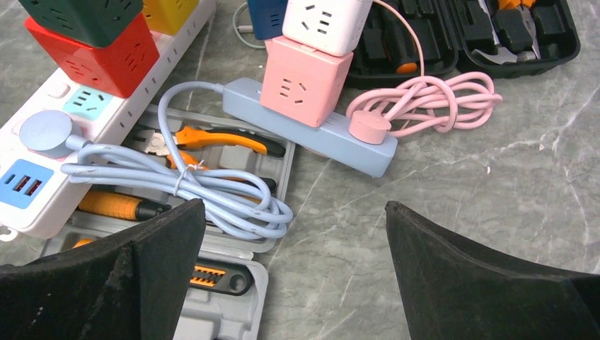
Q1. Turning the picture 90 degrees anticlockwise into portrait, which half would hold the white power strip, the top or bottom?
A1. bottom

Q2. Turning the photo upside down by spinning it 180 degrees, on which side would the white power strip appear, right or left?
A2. right

